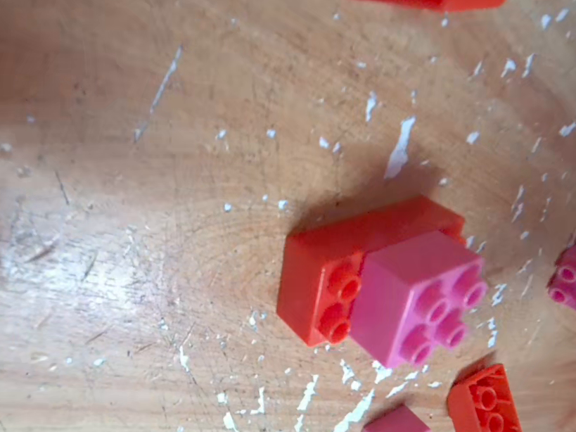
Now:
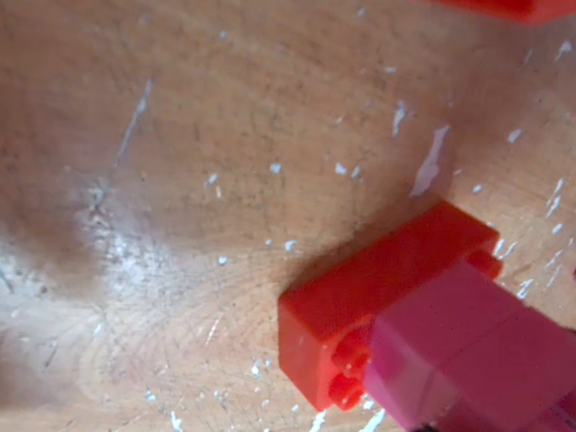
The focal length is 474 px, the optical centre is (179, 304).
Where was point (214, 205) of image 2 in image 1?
[222, 157]
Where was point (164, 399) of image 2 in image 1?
[175, 332]
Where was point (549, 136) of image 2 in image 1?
[505, 143]
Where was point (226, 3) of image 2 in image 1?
out of view
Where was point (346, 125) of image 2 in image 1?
[327, 106]
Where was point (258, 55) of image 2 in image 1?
[258, 40]
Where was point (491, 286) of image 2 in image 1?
[449, 249]
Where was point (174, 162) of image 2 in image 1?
[194, 115]
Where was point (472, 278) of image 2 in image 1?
[443, 241]
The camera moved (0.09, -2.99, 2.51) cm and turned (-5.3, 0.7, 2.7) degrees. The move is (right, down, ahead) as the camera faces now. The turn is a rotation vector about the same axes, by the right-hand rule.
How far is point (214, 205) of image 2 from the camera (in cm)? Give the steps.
In image 1: (222, 157)
Lens distortion: small, but non-square pixels can throw off triangulation
Depth by eye ≈ 9.8 cm
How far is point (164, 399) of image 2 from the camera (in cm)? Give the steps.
In image 1: (175, 332)
Lens distortion: small
Corrected for the turn = (175, 332) rotated by (5.3, -0.7, -2.7) degrees = (170, 288)
Disparity in y = 288 - 399 = -111 px
Pixels from centre = 288 - 304 = -16 px
Depth = (focal length * move down - pixels from centre * move ahead) / disparity = (474 * (-2.99) - (-16) * 2.51) / (-111) = (-1417.26 - (-40.16)) / (-111) = -1377.1 / (-111) = 12.4 cm
